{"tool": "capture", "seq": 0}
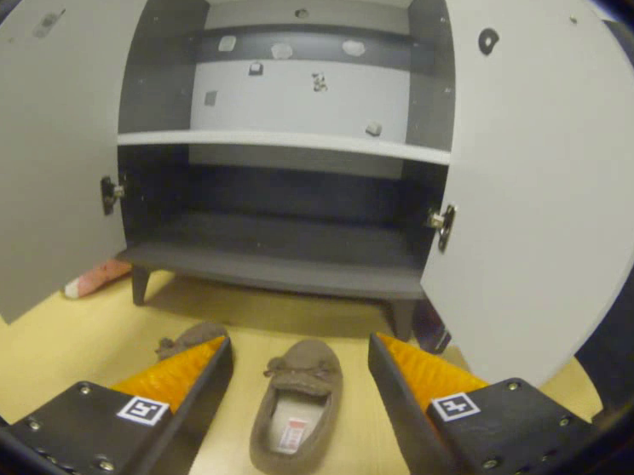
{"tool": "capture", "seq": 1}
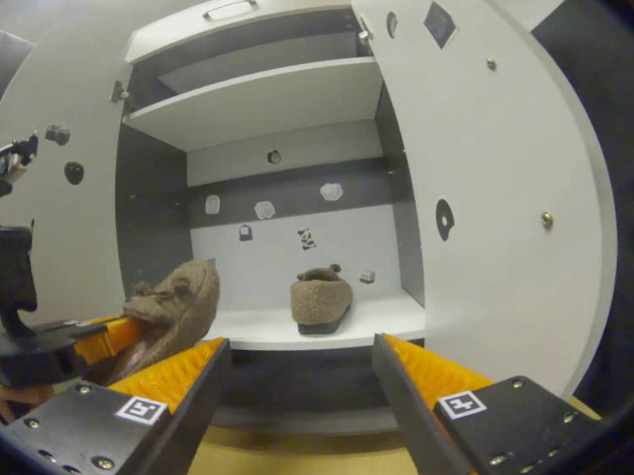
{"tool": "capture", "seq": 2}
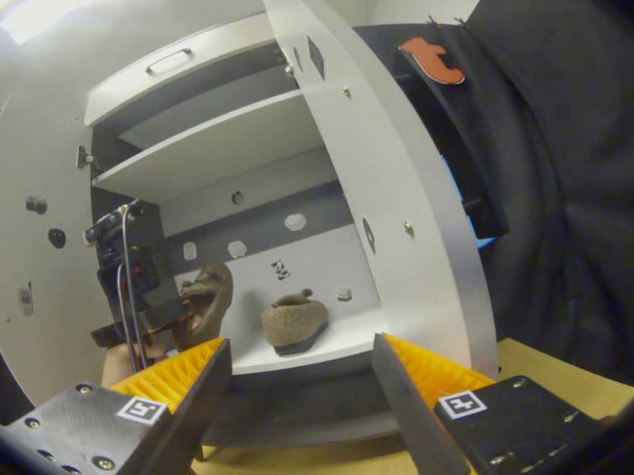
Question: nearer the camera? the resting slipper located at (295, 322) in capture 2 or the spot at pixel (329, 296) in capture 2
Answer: the resting slipper located at (295, 322) in capture 2

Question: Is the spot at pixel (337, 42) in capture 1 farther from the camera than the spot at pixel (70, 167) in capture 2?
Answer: yes

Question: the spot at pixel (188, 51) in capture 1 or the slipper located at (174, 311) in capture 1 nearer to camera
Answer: the slipper located at (174, 311) in capture 1

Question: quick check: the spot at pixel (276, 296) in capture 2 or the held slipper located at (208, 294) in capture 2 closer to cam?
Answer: the held slipper located at (208, 294) in capture 2

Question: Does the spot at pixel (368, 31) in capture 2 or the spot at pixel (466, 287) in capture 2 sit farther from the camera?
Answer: the spot at pixel (368, 31) in capture 2

